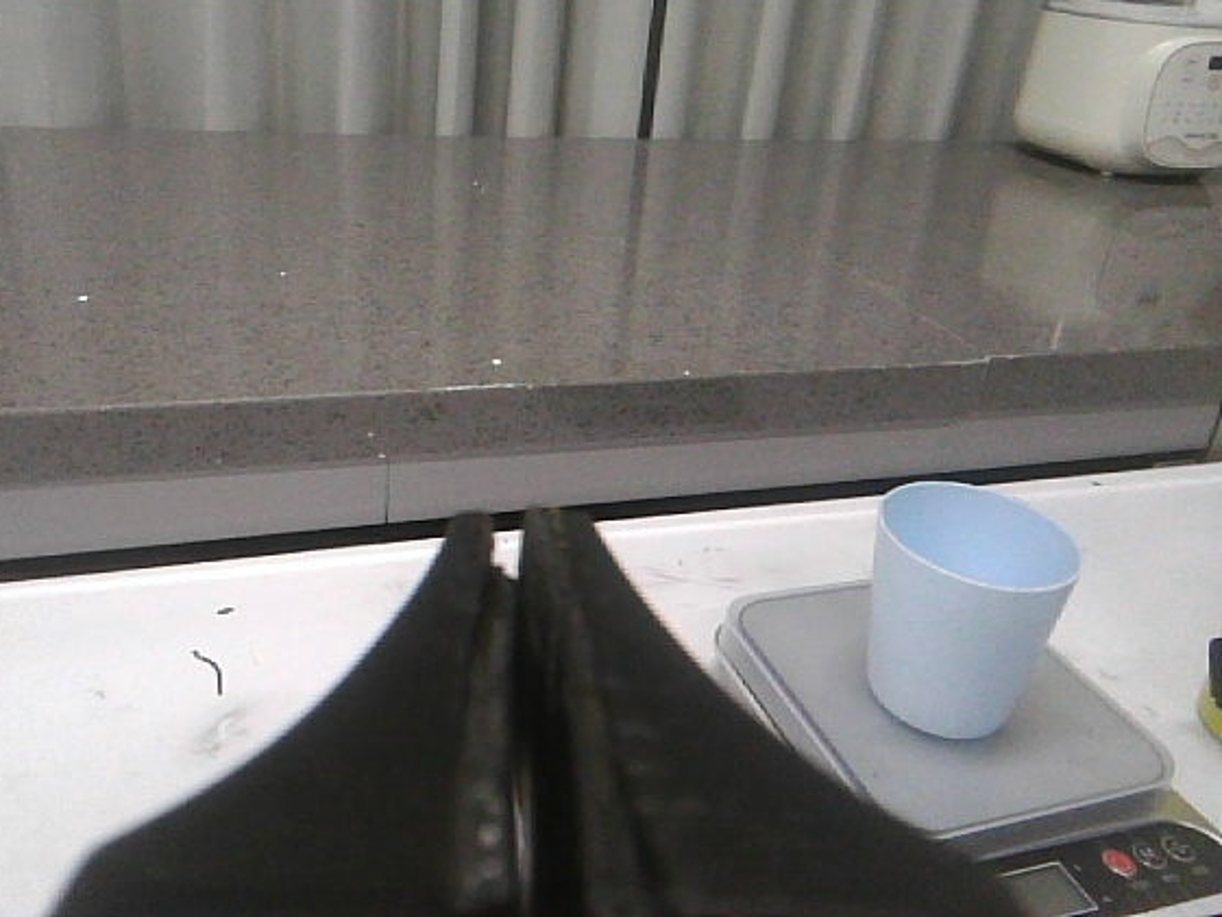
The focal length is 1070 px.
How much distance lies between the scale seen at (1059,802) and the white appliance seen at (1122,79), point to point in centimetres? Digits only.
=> 97.3
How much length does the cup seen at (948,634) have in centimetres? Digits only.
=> 10.2
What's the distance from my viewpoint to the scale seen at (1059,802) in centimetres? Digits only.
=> 41.0
